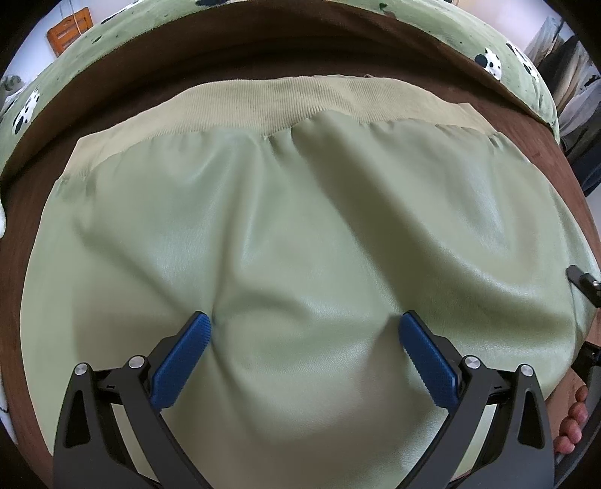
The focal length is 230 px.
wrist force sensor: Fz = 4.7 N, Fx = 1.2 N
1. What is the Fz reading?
4.7 N
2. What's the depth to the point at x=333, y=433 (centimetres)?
Roughly 9.4 centimeters.
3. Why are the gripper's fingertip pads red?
They aren't red; they're blue.
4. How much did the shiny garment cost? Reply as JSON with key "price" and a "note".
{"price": null, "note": "can't tell from a photo"}
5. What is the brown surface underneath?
The brown surface is under the spread-out piece with the ribbed band.
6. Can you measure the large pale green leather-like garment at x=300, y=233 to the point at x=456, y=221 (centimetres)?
Roughly 10.1 centimeters.
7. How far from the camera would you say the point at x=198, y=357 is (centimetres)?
Roughly 9.2 centimeters.
